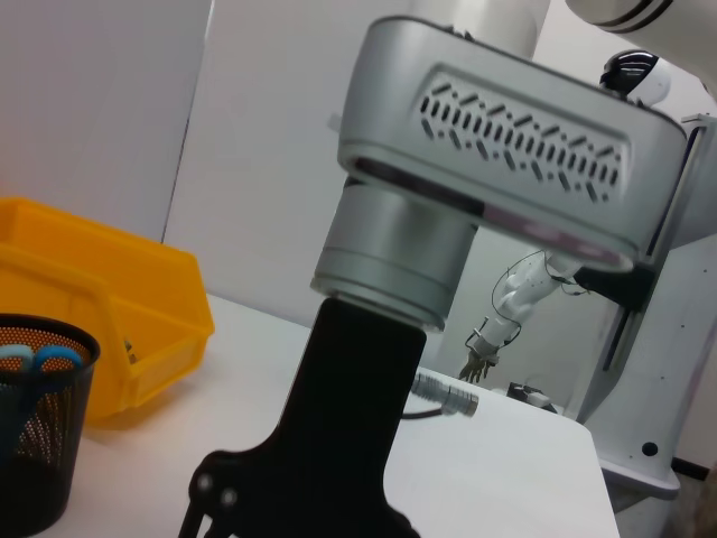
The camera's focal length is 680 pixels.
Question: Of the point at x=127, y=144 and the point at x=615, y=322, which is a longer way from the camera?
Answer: the point at x=615, y=322

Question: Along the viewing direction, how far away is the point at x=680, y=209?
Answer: roughly 1911 mm

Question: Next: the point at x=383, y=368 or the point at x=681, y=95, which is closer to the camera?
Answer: the point at x=383, y=368

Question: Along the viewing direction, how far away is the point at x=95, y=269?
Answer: roughly 620 mm

